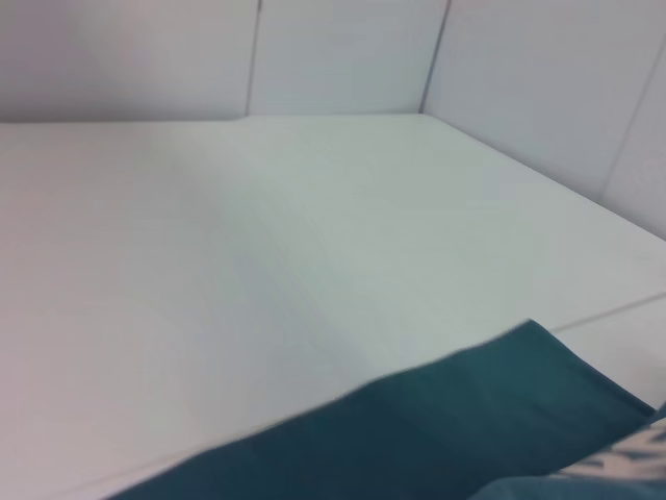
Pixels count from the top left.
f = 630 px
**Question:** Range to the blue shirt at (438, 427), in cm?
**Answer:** The depth is 45.8 centimeters.

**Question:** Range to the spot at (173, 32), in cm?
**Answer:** The depth is 86.0 centimeters.

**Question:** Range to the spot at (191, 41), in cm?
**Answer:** The depth is 87.9 centimeters.

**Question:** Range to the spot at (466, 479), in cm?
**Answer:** The depth is 42.1 centimeters.

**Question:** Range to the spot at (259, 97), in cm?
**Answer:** The depth is 97.8 centimeters.

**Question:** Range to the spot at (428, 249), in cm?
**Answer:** The depth is 71.1 centimeters.

